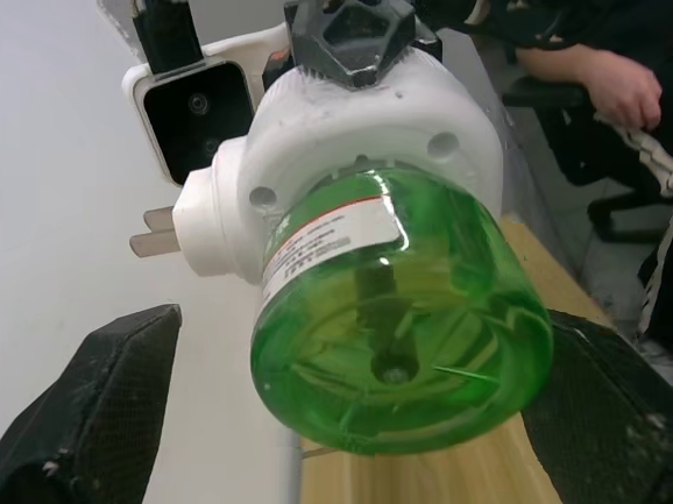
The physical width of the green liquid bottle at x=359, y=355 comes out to 44 millimeters.
